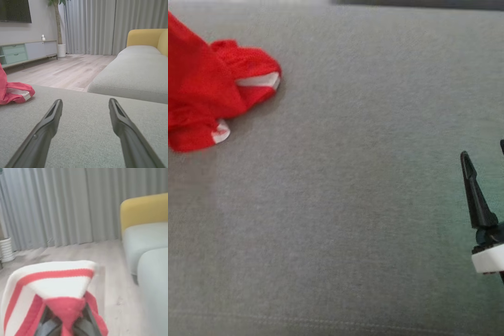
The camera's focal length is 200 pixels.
1. Find which of the surface at x=116, y=328 and the surface at x=58, y=205 lies farther from the camera.
surface at x=58, y=205
2. Work out how far the surface at x=28, y=233 is from the camera's viewpoint. Answer in cm. Just the number.
382
3. What is the distance between the camera and the surface at x=111, y=305? Answer in cm. Just the number.
150
4. Give me the depth of the surface at x=44, y=238. Answer in cm. Just the number.
383
